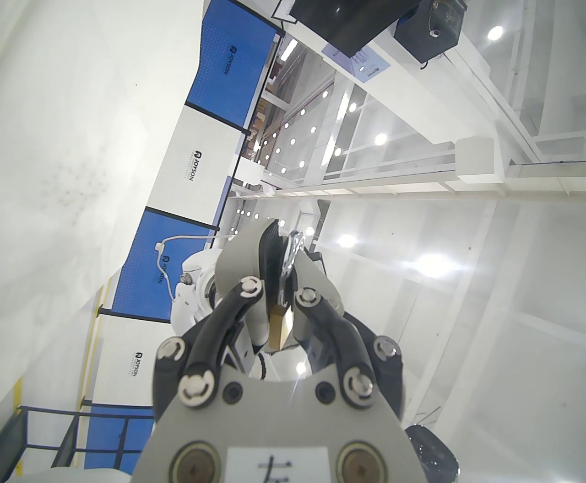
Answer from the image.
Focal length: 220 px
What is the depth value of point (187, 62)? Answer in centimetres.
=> 44.5 centimetres.
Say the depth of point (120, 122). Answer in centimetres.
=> 24.9 centimetres.
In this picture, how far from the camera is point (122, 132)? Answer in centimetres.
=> 26.5 centimetres.
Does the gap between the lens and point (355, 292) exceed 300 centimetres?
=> Yes.
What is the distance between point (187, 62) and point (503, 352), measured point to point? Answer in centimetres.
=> 501.3 centimetres.
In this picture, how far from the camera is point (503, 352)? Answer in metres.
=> 3.145 metres.
